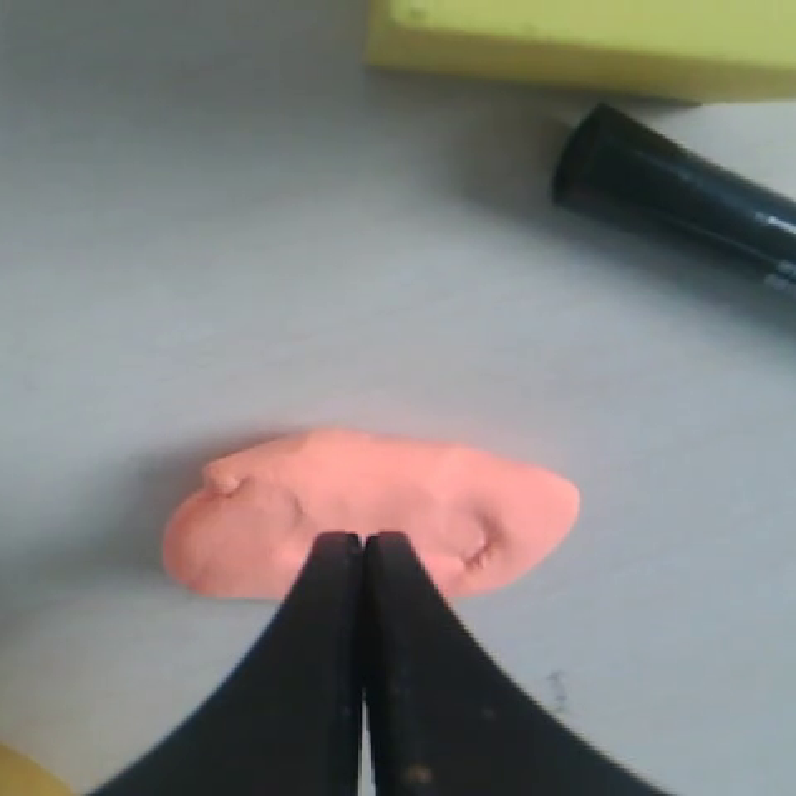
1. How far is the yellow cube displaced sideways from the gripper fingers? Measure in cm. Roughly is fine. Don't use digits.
Right by three centimetres.
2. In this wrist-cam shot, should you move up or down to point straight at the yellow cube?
Up.
